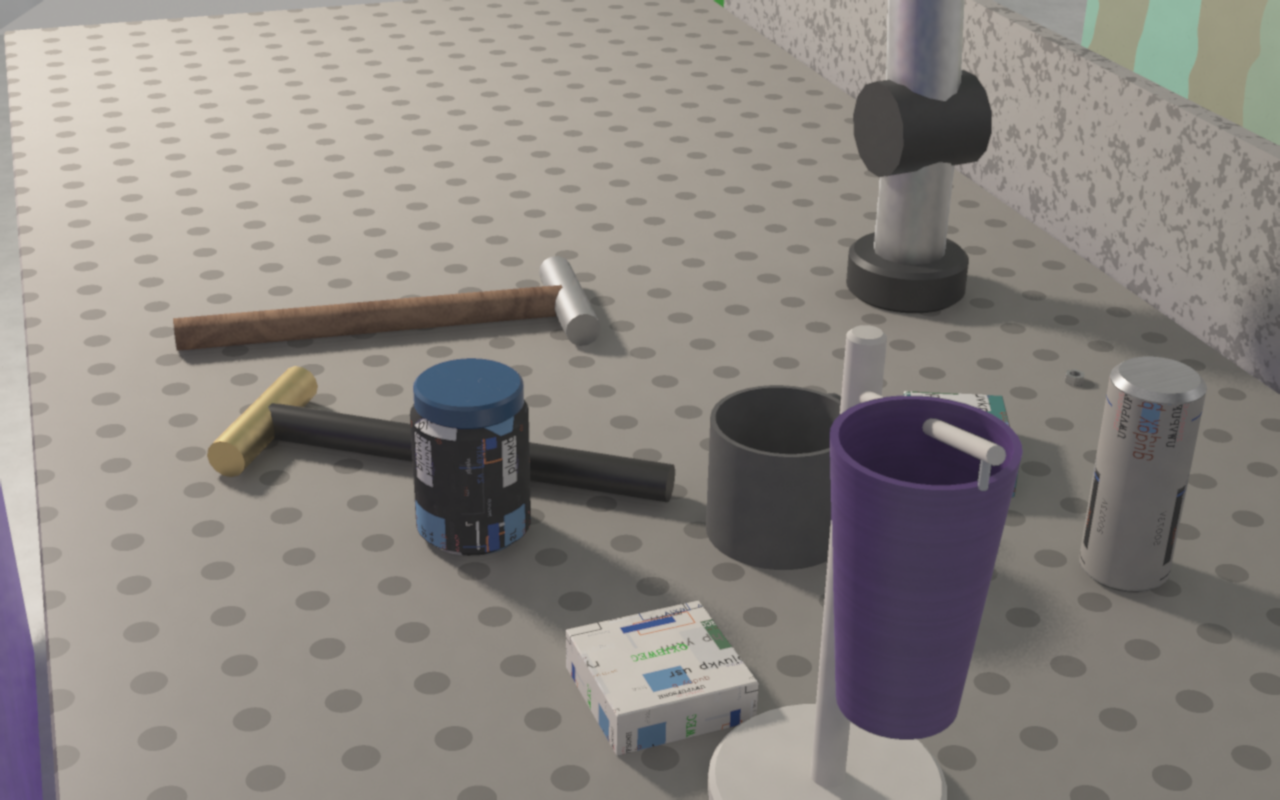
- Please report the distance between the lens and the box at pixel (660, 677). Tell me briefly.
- Estimated at 86.8 cm.
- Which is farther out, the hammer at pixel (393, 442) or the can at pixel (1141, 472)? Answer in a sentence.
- The hammer sits farther back.
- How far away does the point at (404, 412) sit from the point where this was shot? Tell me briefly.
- About 116.9 cm from the camera.
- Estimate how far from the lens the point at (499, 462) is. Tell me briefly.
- 98.1 cm.
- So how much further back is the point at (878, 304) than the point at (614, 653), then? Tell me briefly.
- 43.8 cm more distance.
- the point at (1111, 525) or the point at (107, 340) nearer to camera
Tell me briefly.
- The point at (1111, 525), by the look of it.
